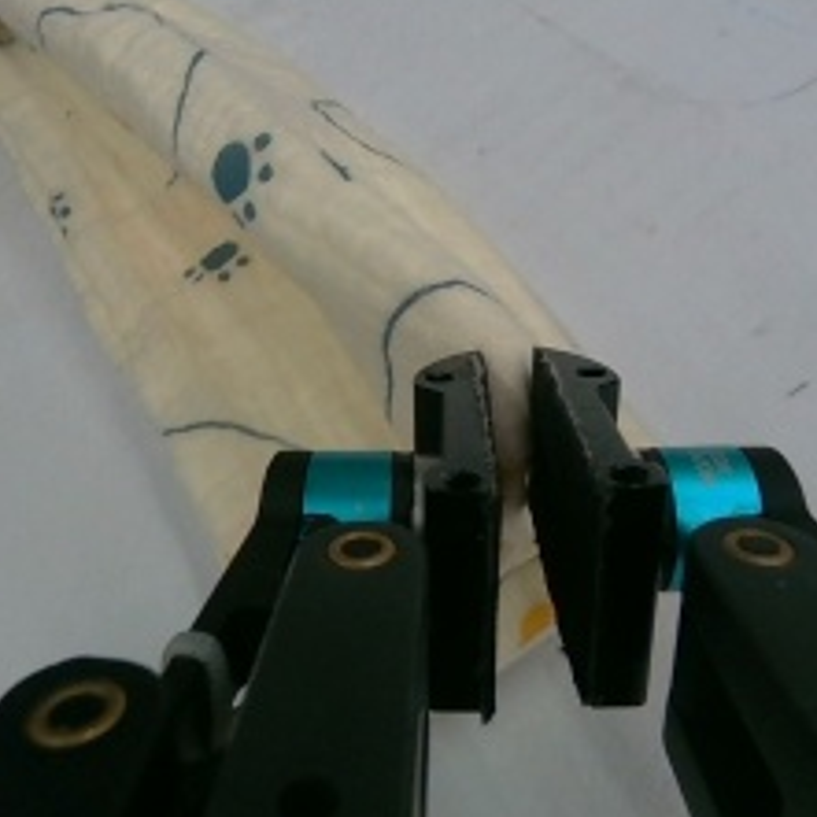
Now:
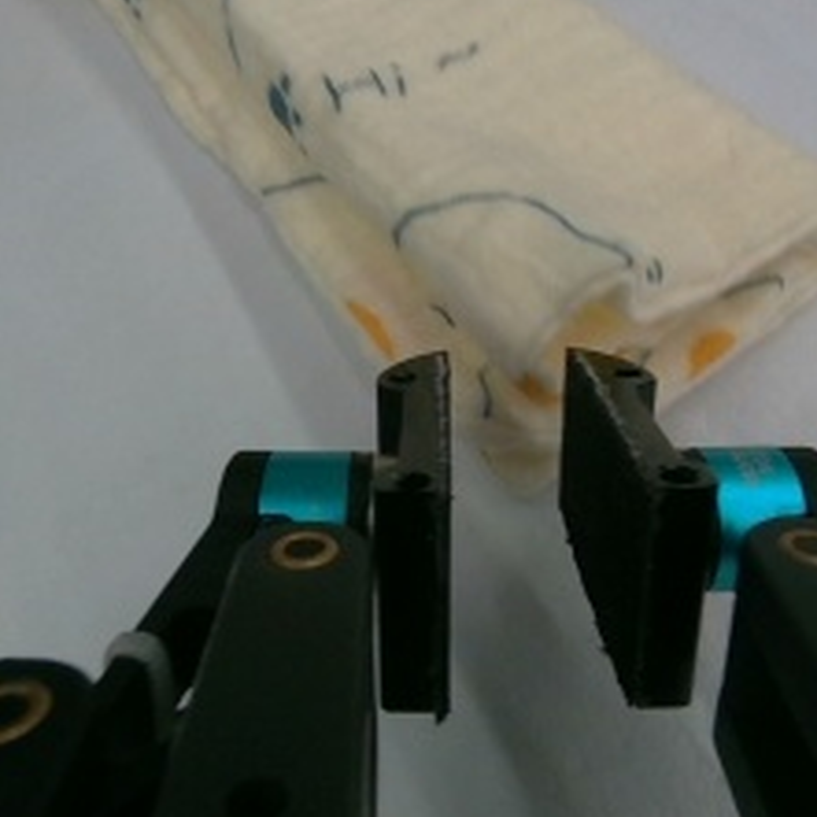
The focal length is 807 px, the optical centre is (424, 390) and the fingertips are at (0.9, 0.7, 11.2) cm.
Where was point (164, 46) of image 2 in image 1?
[87, 265]
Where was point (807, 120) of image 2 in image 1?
[650, 366]
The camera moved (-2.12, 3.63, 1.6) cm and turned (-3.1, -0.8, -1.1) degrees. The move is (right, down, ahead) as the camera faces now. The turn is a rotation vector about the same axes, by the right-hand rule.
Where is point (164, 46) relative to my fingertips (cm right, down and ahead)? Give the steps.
In image 1: (87, 265)
Lens distortion: small
Without the rotation = (87, 265) rotated by (3.1, 0.8, 1.1) degrees = (100, 214)
Parallax in y = 214 − 46 = 168 px
Pixels from centre = 214 − 390 = -176 px
Depth = (focal length × move down − pixels from centre × move ahead) / parallax = (807 × 3.63 − (-176) × 1.6) / 168 = (2929.41 − (-281.6)) / 168 = 3211.01 / 168 = 19.1 cm
Right of the camera = (x − centre x) × depth / focal length = (164 − 424) × 19.1 / 807 = -6.2 cm
Down from the camera = (y − centre y) × depth / focal length = (46 − 390) × 19.1 / 807 = -8.1 cm
Offset = (right, down, depth) − fingertips = (-6.2, -8.1, 19.1) − (0.9, 0.7, 11.2) = (-7.1, -8.8, 7.9) cm
Would closing now pinch that exact spot? no
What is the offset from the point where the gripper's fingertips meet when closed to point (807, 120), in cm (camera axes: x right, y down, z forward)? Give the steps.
In image 1: (650, 366)
Lens distortion: small
Without the rotation = (650, 366) rotated by (3.1, 0.8, 1.1) degrees = (664, 326)
Parallax in y = 326 − 120 = 206 px
Pixels from centre = 326 − 390 = -64 px
Depth = (focal length × move down − pixels from centre × move ahead) / parallax = (807 × 3.63 − (-64) × 1.6) / 206 = (2929.41 − (-102.4)) / 206 = 3031.81 / 206 = 14.7 cm
Right of the camera = (x − centre x) × depth / focal length = (807 − 424) × 14.7 / 807 = 7.0 cm
Down from the camera = (y − centre y) × depth / focal length = (120 − 390) × 14.7 / 807 = -4.9 cm
Offset = (right, down, depth) − fingertips = (7.0, -4.9, 14.7) − (0.9, 0.7, 11.2) = (6.1, -5.6, 3.5) cm
Would closing now pinch that exact spot? no
